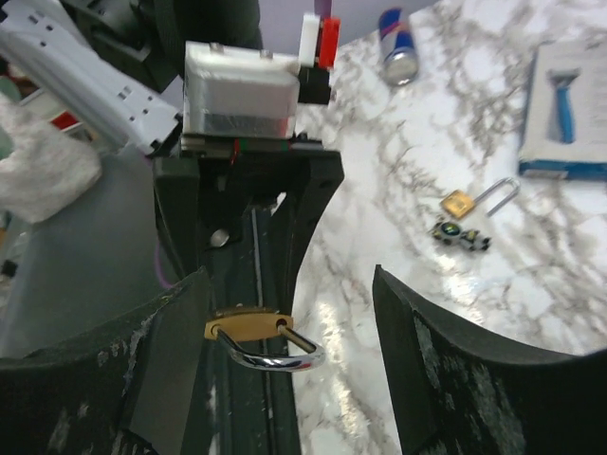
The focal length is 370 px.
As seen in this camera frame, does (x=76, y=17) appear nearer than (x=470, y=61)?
Yes

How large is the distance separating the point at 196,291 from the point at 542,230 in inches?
15.16

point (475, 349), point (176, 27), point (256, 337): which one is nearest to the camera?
point (475, 349)

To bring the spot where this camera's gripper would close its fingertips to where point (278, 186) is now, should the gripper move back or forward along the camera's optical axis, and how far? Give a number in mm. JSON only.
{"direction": "forward", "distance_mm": 84}

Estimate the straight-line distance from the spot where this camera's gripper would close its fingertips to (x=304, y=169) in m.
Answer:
0.084

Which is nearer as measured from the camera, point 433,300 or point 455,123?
point 433,300

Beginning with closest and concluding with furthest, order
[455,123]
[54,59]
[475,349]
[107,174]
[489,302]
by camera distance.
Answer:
[475,349] → [489,302] → [54,59] → [455,123] → [107,174]

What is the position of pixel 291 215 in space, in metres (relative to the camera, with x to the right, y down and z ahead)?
(-0.009, -0.009, 0.234)

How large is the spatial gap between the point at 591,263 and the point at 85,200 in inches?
32.71

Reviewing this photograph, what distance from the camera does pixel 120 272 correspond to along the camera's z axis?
0.599 m

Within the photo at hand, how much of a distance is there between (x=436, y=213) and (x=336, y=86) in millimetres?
313

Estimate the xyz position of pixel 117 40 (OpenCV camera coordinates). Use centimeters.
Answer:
(-12.5, -12.5, 24.3)

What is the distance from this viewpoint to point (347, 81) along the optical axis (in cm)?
62.9

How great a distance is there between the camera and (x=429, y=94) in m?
0.545

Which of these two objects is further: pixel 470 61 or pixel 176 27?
pixel 470 61

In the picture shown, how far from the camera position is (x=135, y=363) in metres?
0.083

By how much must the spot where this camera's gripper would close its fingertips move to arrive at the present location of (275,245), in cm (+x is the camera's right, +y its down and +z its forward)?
(-1.6, -0.8, 11.8)

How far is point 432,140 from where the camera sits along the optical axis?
500 millimetres

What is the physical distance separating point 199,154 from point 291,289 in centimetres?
10.8

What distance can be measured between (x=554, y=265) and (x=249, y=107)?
0.357 m

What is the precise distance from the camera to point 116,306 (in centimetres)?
56.5

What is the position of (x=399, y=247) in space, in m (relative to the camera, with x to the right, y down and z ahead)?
(0.110, 0.022, 0.439)

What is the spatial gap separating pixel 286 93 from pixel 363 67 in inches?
21.60

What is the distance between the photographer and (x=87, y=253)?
661 millimetres

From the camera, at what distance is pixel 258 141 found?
0.197m

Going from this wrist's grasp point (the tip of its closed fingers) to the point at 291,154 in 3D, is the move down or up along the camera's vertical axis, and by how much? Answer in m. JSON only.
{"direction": "up", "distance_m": 0.061}

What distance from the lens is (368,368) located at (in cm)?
38.4
